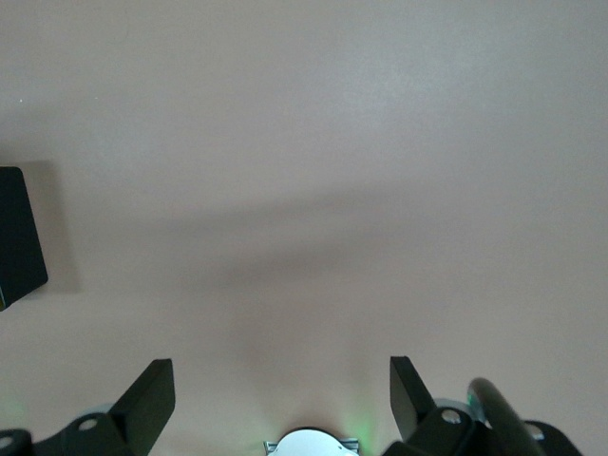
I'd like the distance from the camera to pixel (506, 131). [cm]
approximately 53.3 cm
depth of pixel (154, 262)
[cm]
approximately 66.0 cm
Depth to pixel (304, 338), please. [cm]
approximately 65.9 cm
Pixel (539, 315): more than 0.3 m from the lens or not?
yes
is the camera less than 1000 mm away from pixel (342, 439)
yes
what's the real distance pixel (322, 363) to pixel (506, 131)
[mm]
approximately 487 mm
